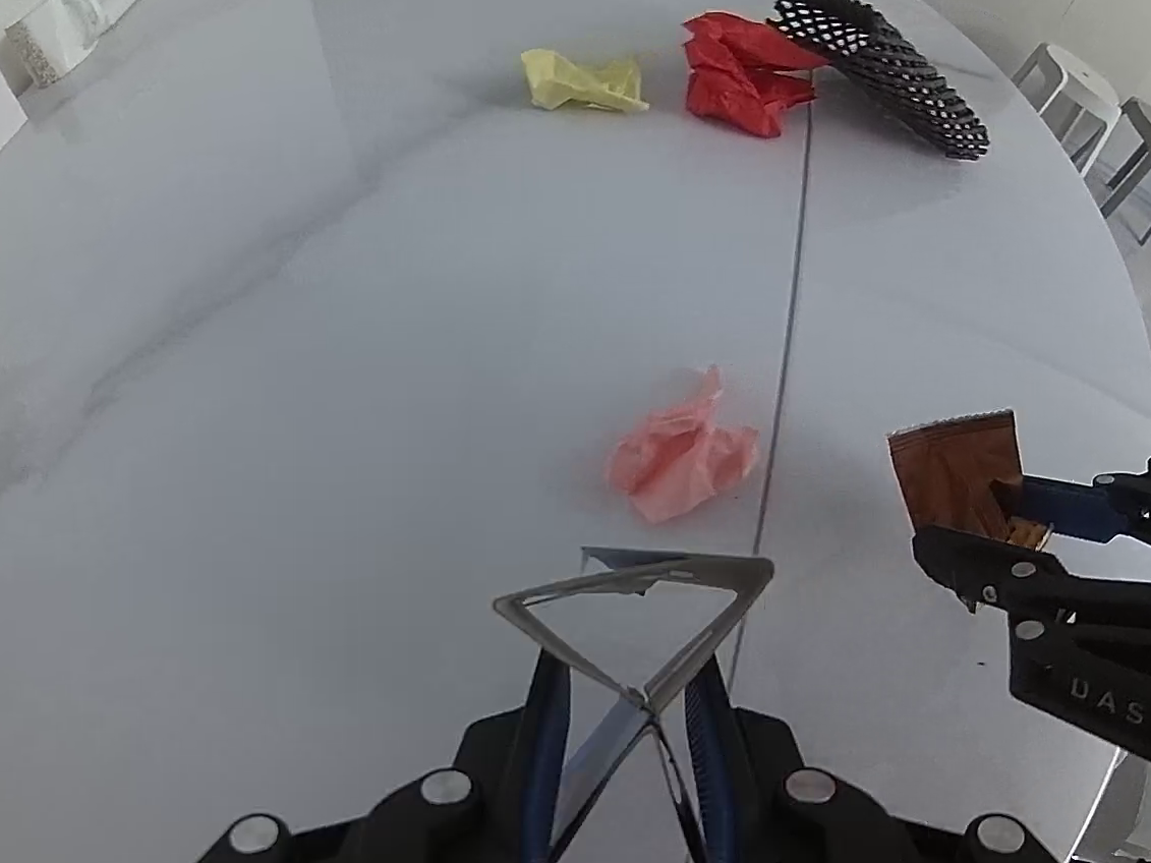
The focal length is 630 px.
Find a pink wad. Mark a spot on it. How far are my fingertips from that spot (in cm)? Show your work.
Where the fingertips would meet: pixel (620, 686), depth ≈ 13.1 cm
Pink wad: pixel (677, 460), depth ≈ 20.2 cm
Forward = object depth − fingertip depth = 20.2 − 13.1 = 7.1 cm
Right of the fingertips ≈ 1.8 cm
Down from the fingertips ≈ -5.5 cm
Straight-line distance = √(forward² + right² + down²) = √(7.1² + 1.8² + (-5.5)²) = 9.2 cm
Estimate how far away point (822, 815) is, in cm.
6.9
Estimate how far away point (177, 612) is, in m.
0.187
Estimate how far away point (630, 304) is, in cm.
24.0
